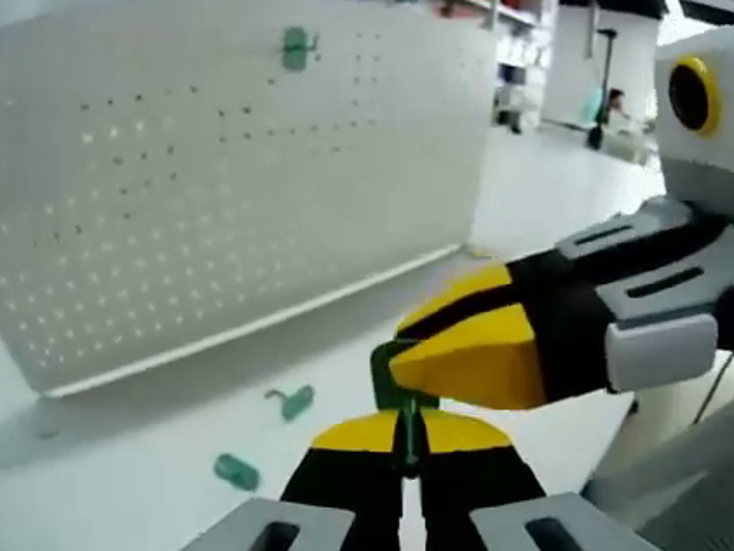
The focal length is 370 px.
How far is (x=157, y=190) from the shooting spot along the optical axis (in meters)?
0.300

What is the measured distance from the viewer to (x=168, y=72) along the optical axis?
0.829 feet

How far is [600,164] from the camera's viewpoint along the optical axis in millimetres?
1357

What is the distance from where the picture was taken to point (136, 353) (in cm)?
35.7

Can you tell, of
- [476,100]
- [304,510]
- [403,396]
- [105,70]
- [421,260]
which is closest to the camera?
[304,510]

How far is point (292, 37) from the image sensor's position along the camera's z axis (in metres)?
0.302

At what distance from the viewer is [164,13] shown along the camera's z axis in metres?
0.220

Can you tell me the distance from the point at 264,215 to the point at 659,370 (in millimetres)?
376

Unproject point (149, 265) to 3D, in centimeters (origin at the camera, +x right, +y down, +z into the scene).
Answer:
(-22.0, -0.4, 32.8)

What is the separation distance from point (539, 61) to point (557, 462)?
16.205ft

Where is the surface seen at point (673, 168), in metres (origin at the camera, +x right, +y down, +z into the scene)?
(0.117, -0.038, 0.102)

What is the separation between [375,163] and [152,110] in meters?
0.273

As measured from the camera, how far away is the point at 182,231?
1.101 feet

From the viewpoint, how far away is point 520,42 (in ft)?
11.462

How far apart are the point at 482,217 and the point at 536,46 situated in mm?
4380

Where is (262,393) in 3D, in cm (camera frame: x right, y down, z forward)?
(-11.0, 12.4, 36.5)

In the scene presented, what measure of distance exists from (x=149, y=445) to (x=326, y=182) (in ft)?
1.135

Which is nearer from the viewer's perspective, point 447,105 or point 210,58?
point 210,58

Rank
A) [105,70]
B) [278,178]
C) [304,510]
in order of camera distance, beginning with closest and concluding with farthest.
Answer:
[304,510], [105,70], [278,178]

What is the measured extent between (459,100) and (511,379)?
48.3 cm

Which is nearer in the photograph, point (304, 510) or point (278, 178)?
point (304, 510)

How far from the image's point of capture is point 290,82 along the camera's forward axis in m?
0.328

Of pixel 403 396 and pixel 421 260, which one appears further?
pixel 421 260
